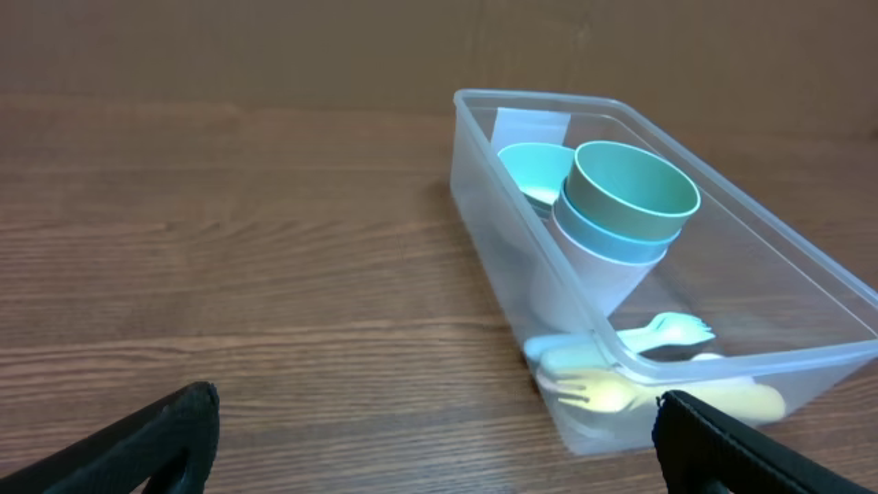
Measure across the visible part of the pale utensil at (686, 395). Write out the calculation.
Real span ≈ 13.4 cm
Opposite edges: (548, 387), (783, 402)
Span in pixels = sqrt((783 - 548)^2 + (402 - 387)^2) = 235 px
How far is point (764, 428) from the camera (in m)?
0.290
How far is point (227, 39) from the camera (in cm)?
50.9
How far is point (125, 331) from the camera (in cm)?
27.7
